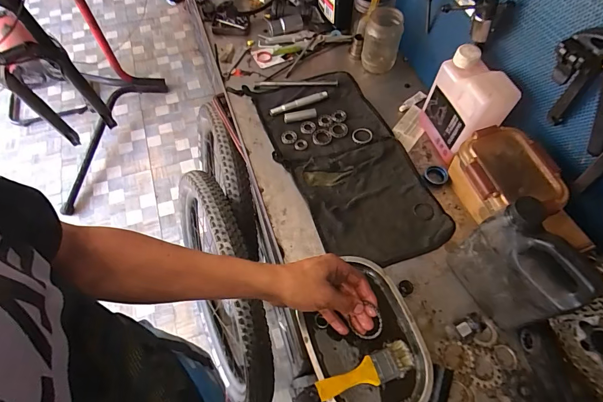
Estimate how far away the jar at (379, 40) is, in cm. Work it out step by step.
Endpoints: (390, 6), (372, 74)
True span ≈ 15.1 cm
Apparent span = sqrt((390 - 372)^2 + (74 - 6)^2) = 70 px
Focal length ≈ 350 px
Depth = focal length * true span / apparent span = 350 * 15.1 / 70 = 75.5 cm
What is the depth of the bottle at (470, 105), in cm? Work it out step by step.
Endpoints: (434, 147), (507, 75)
True span ≈ 17.9 cm
Apparent span = sqrt((507 - 434)^2 + (147 - 75)^2) = 103 px
Depth = focal length * true span / apparent span = 350 * 17.9 / 103 = 60.8 cm
